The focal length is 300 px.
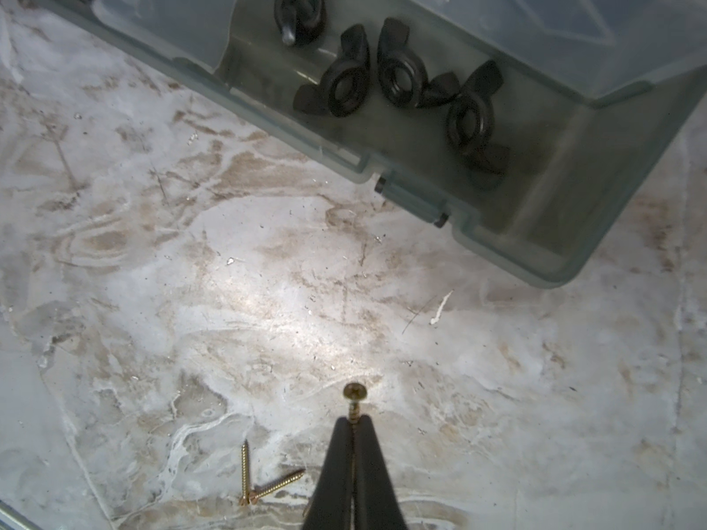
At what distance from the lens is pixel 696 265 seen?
0.126m

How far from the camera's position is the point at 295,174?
0.143 meters

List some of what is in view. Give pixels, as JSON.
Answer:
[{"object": "brass-coloured wood screw", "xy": [355, 392]}]

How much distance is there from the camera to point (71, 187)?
0.162 metres

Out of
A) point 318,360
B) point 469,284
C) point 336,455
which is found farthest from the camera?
point 318,360

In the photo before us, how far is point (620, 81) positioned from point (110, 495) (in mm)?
350

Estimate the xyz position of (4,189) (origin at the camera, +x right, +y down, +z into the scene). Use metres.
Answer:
(-0.198, -0.040, 0.168)

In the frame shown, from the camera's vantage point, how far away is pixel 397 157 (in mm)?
132

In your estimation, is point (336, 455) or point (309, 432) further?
point (309, 432)

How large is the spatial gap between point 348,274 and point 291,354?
5.5 centimetres

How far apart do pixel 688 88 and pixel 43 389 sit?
13.34 inches

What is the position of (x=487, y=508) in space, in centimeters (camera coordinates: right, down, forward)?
(7.5, 12.7, 16.7)

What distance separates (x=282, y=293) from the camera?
157 mm

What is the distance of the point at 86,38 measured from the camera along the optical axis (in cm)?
14.3

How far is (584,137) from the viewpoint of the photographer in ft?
0.376

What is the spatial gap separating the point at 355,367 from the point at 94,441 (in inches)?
7.45

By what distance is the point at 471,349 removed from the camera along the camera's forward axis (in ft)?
0.488

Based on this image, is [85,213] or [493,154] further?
[85,213]
